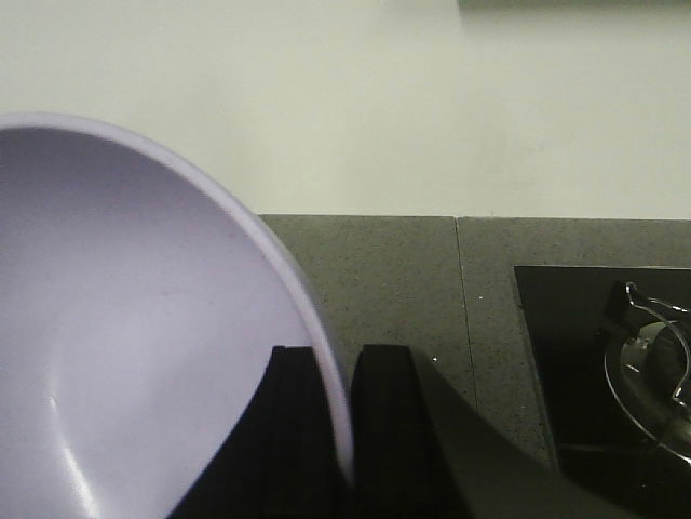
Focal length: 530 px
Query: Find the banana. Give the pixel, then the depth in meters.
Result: not in frame
